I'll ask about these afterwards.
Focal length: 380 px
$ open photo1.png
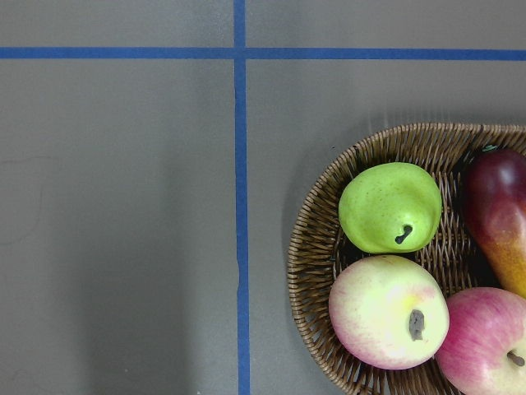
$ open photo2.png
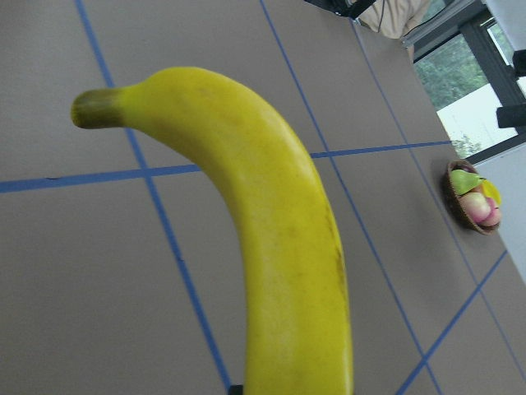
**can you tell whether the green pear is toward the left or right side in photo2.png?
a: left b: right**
b

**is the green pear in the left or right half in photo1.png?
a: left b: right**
b

